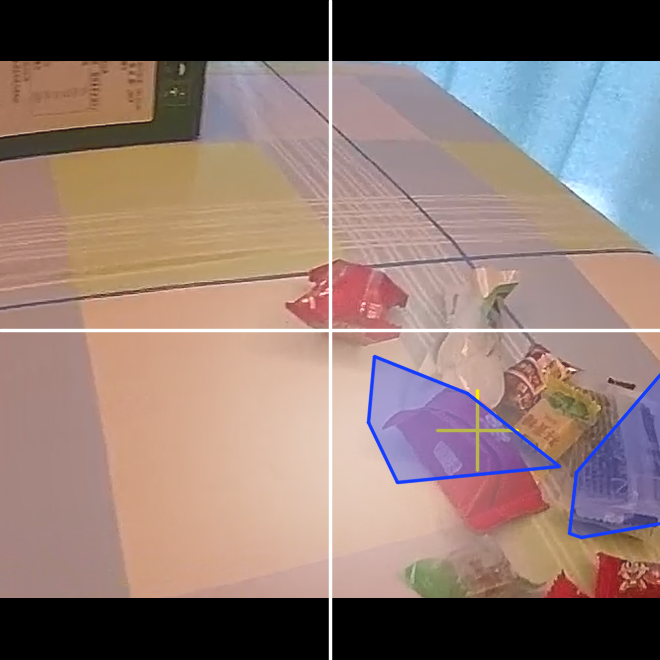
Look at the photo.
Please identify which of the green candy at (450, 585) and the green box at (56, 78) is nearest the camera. green candy
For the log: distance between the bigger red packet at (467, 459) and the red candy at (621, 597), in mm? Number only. 80
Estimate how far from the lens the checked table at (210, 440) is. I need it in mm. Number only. 290
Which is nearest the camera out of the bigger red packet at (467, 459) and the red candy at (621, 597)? red candy
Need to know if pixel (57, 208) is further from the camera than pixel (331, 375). yes
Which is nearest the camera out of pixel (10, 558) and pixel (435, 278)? pixel (10, 558)
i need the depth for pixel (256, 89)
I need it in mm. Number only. 638
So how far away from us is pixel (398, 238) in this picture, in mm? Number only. 443
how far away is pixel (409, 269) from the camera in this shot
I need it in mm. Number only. 419
